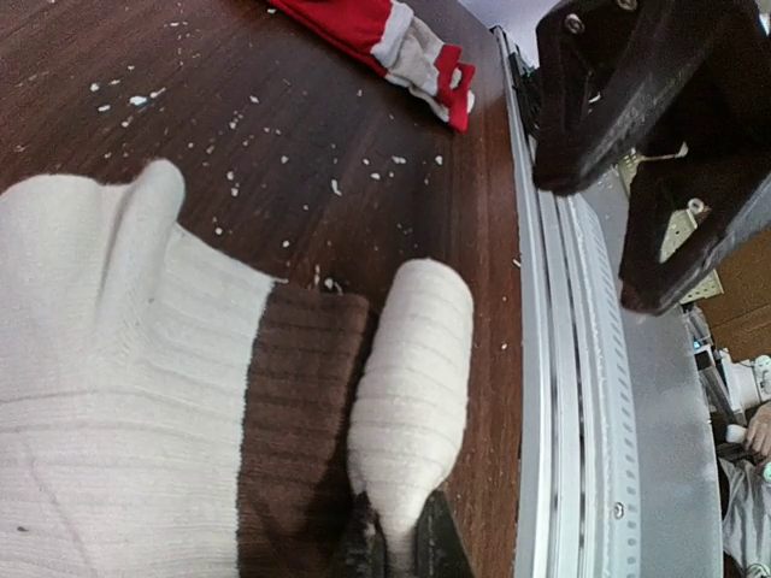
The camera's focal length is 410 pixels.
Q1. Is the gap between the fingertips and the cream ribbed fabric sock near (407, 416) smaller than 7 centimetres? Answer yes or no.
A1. Yes.

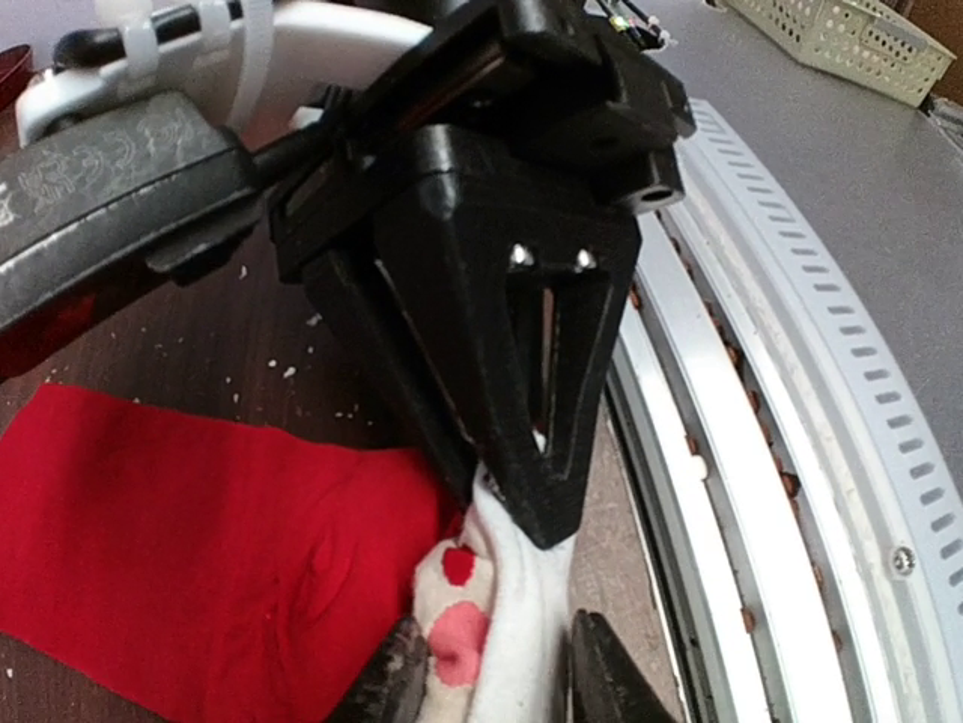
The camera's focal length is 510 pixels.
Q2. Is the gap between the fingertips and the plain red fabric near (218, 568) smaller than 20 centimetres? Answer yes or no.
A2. Yes.

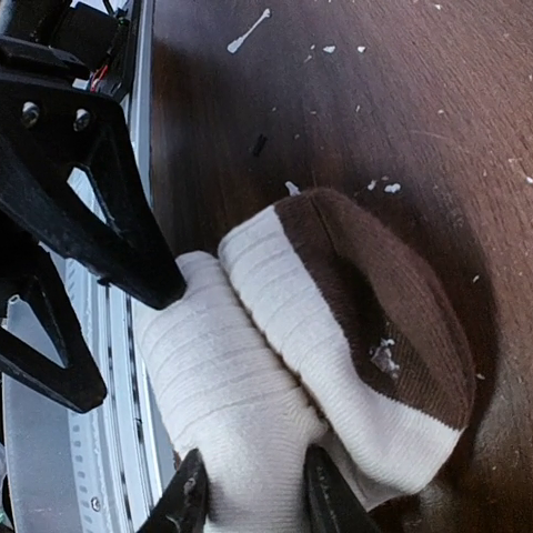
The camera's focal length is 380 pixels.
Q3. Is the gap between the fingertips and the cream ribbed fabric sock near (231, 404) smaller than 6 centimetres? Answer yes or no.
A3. Yes.

